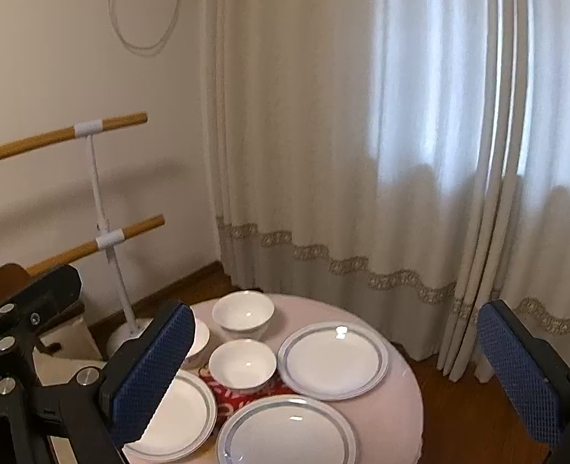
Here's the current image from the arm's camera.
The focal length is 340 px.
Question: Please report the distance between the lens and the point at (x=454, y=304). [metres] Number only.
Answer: 1.132

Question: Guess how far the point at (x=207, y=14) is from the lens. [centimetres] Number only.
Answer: 149.2

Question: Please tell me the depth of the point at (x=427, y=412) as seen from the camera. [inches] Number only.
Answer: 44.9

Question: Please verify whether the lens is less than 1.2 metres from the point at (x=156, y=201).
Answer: No.

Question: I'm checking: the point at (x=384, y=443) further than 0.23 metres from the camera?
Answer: Yes.

